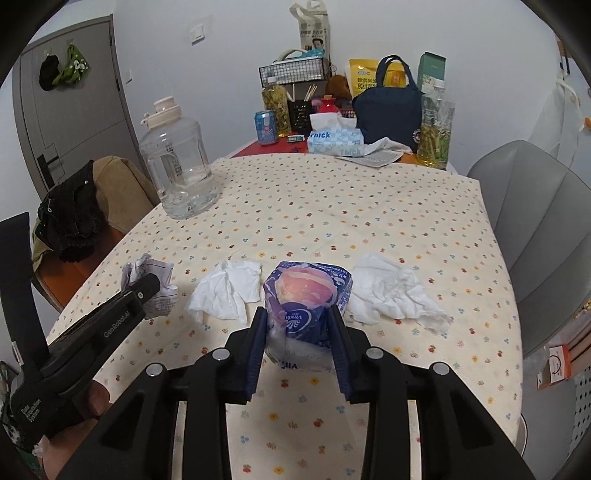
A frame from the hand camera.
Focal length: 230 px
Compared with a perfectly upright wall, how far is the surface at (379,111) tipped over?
8 degrees

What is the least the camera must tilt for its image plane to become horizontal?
50 degrees

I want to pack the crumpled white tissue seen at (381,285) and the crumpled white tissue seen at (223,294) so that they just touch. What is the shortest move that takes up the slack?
9 cm

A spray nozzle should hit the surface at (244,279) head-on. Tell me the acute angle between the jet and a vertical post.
18 degrees

